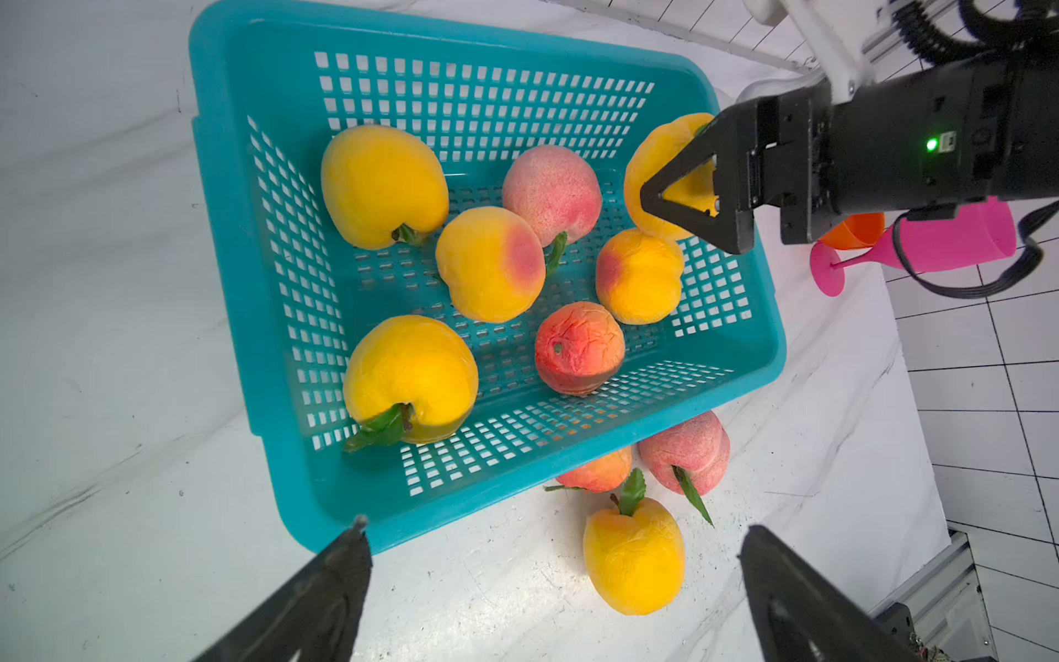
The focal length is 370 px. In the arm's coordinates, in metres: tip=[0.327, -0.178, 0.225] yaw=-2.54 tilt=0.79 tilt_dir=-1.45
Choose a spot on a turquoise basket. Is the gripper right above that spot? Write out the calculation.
Turquoise basket: at (303, 70)
Spot straight below the gripper: (453, 478)
Error right in the picture ≈ -0.093 m
Error up in the picture ≈ 0.211 m
Picture right, in the arm's axes = (cos(yaw), sin(yaw)) = (cos(-2.54), sin(-2.54)) = (-0.824, -0.566)
Picture up, in the arm's axes = (-sin(yaw), cos(yaw)) = (0.566, -0.824)
Move = error right * picture right + error up * picture up = -0.093 * (-0.824, -0.566) + 0.211 * (0.566, -0.824) = (0.196, -0.121) m
Target = tip + move = (0.327, -0.178) + (0.196, -0.121) = (0.523, -0.299) m
Length of the move = sqrt(0.196^2 + (-0.121)^2) = 0.230 m
Lined up (within 0.02 m)? 0.230 >= 0.02, so no
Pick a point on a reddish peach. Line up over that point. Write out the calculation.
Reddish peach: at (579, 336)
Spot straight below the gripper: (453, 478)
Error right in the picture ≈ 0.090 m
Error up in the picture ≈ 0.081 m
Picture right, in the arm's axes = (cos(yaw), sin(yaw)) = (cos(-2.54), sin(-2.54)) = (-0.824, -0.566)
Picture up, in the arm's axes = (-sin(yaw), cos(yaw)) = (0.566, -0.824)
Move = error right * picture right + error up * picture up = 0.090 * (-0.824, -0.566) + 0.081 * (0.566, -0.824) = (-0.028, -0.118) m
Target = tip + move = (0.327, -0.178) + (-0.028, -0.118) = (0.299, -0.296) m
Length of the move = sqrt((-0.028)^2 + (-0.118)^2) = 0.121 m
Lined up to begin with (within 0.02 m)? 0.121 >= 0.02, so no
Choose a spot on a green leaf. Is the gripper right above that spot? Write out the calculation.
Green leaf: at (693, 495)
Spot straight below the gripper: (453, 478)
Error right in the picture ≈ 0.195 m
Error up in the picture ≈ -0.027 m
Picture right, in the arm's axes = (cos(yaw), sin(yaw)) = (cos(-2.54), sin(-2.54)) = (-0.824, -0.566)
Picture up, in the arm's axes = (-sin(yaw), cos(yaw)) = (0.566, -0.824)
Move = error right * picture right + error up * picture up = 0.195 * (-0.824, -0.566) + (-0.027) * (0.566, -0.824) = (-0.176, -0.088) m
Target = tip + move = (0.327, -0.178) + (-0.176, -0.088) = (0.151, -0.266) m
Length of the move = sqrt((-0.176)^2 + (-0.088)^2) = 0.197 m
Lined up (within 0.02 m)? 0.197 >= 0.02, so no
